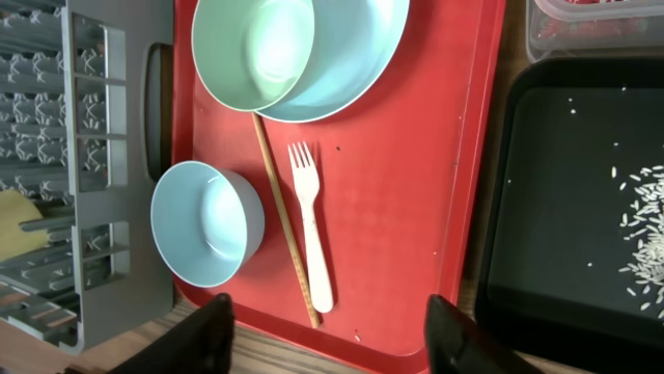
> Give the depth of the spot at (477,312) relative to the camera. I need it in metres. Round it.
roughly 0.23 meters
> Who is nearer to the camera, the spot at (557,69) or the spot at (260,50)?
the spot at (557,69)
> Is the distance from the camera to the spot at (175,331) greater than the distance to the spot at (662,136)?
no
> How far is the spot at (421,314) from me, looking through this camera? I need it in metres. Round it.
roughly 0.28 meters
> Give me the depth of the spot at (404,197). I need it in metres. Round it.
roughly 0.28 meters
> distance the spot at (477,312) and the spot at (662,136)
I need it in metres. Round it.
roughly 0.16 meters
